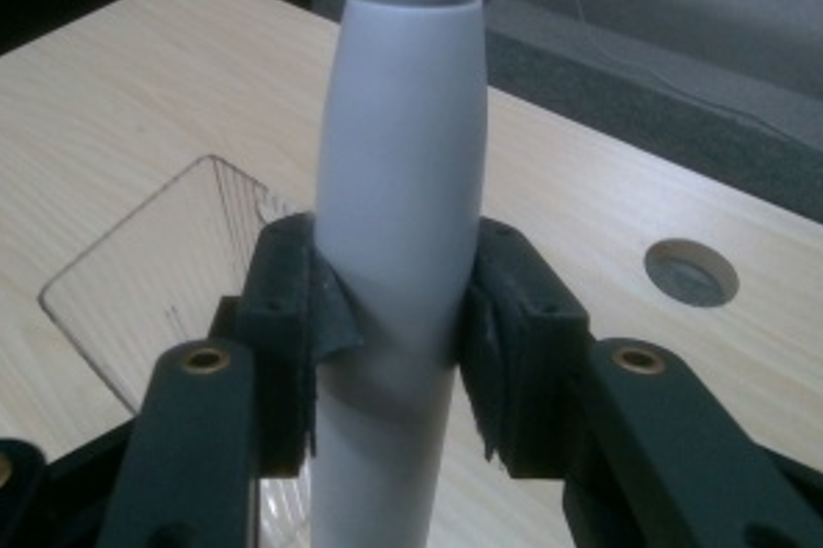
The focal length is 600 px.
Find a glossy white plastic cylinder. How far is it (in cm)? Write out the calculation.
Pixel: (400, 170)
Edge pixels: (337, 272), (467, 281)
Span in pixels = sqrt((467 - 337)**2 + (281 - 272)**2) = 130 px
Actual span ~ 1.9 cm
Distance = focal length * actual span / span in pixels = 600 * 1.9 / 130 = 8.8 cm
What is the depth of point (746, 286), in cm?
33.6
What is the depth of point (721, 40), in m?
1.486
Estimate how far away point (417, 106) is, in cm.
7.8
